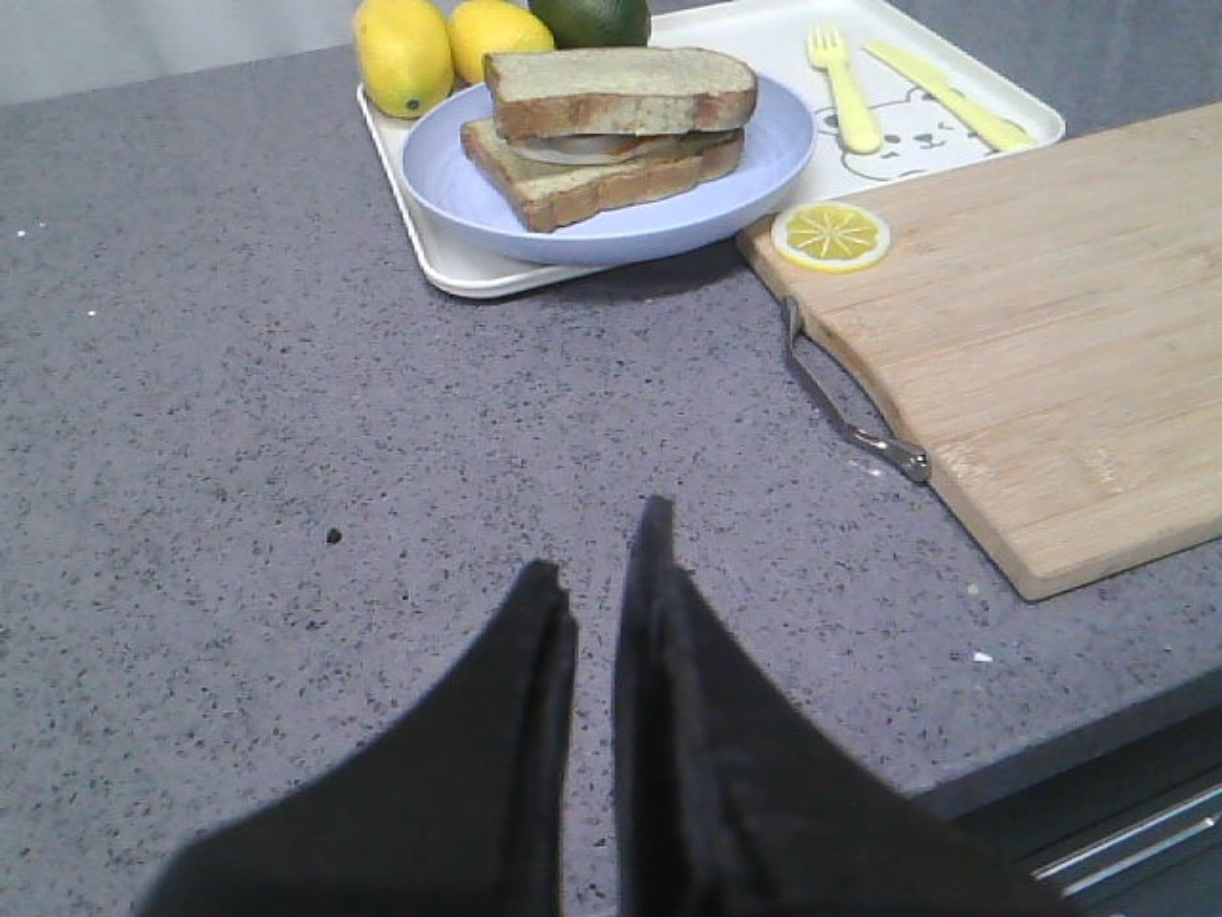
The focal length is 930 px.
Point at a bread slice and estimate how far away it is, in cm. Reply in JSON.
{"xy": [579, 90], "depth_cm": 46.1}
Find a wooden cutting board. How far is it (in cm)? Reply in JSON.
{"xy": [1033, 333], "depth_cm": 40.7}
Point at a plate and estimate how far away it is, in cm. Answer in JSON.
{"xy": [451, 190], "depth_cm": 52.3}
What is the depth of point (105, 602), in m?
0.348
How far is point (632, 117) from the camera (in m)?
0.461
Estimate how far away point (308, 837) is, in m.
0.060
